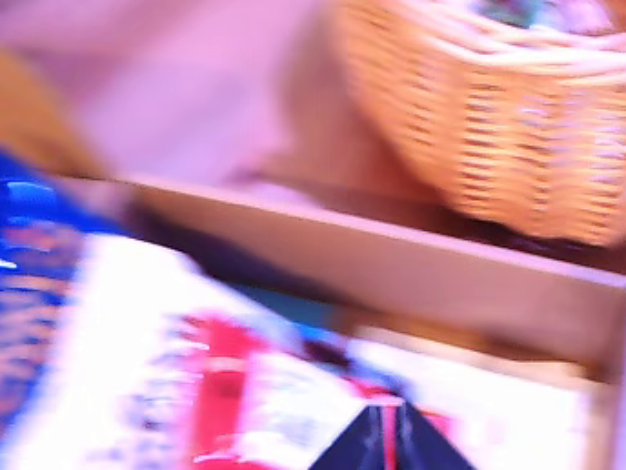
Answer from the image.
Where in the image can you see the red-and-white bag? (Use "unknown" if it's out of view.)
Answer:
222,441
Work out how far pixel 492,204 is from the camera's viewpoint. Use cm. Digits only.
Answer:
33.7
